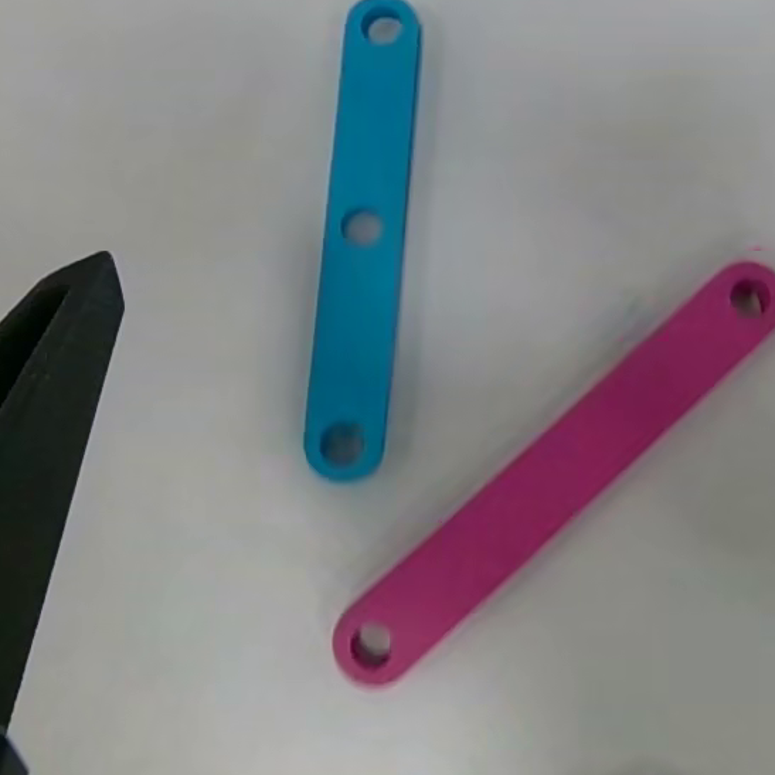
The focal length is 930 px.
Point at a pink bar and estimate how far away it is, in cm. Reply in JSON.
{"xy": [437, 585], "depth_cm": 19.5}
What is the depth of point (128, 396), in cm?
21.7
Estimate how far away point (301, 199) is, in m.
0.224
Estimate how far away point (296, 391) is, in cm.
21.5
